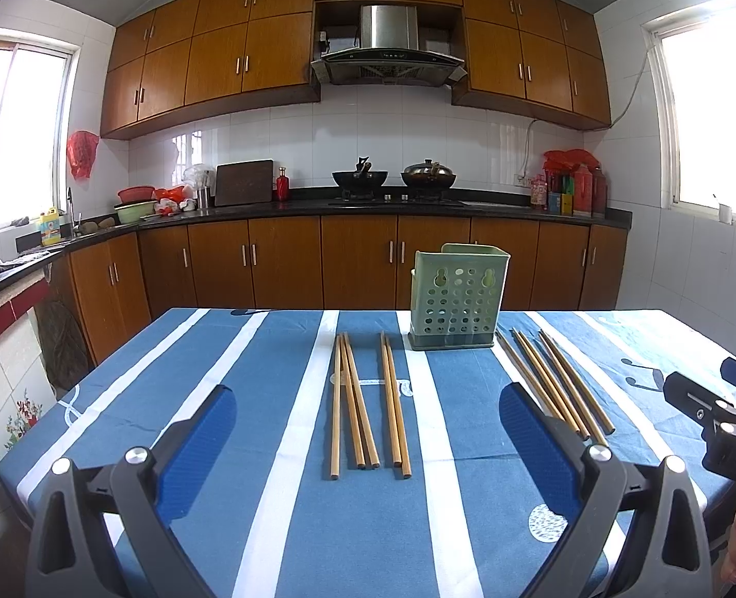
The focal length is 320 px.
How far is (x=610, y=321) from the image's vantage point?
0.521 meters

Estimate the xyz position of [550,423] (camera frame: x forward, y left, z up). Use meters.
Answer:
(0.079, -0.055, -0.038)

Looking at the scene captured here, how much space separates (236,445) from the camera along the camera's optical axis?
0.835ft

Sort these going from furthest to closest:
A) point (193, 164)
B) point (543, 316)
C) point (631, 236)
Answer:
point (193, 164) > point (631, 236) > point (543, 316)

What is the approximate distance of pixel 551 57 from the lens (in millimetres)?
1311

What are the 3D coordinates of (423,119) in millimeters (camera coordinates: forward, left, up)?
(1811, -361, 1171)

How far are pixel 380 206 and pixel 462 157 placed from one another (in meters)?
0.856

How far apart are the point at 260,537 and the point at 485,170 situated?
2207 mm

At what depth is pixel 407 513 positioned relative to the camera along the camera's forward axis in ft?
0.641

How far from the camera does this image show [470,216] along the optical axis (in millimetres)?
1485

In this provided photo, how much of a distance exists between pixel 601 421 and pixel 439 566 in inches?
9.64

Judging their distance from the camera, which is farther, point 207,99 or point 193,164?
point 193,164

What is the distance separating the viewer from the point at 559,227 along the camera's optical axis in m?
1.492

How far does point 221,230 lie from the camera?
148.5 cm

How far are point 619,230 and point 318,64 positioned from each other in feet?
6.635

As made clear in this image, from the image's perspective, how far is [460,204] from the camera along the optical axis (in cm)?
166.1

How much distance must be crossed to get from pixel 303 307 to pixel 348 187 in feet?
2.262

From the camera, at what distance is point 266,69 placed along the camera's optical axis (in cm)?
137.3

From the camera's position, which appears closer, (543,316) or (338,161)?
(543,316)

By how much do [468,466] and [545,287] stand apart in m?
1.663

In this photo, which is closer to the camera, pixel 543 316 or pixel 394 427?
pixel 394 427

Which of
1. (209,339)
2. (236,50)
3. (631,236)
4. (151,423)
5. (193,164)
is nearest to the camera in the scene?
(151,423)

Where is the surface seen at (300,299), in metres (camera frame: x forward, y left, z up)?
(1.618, 0.350, -0.002)
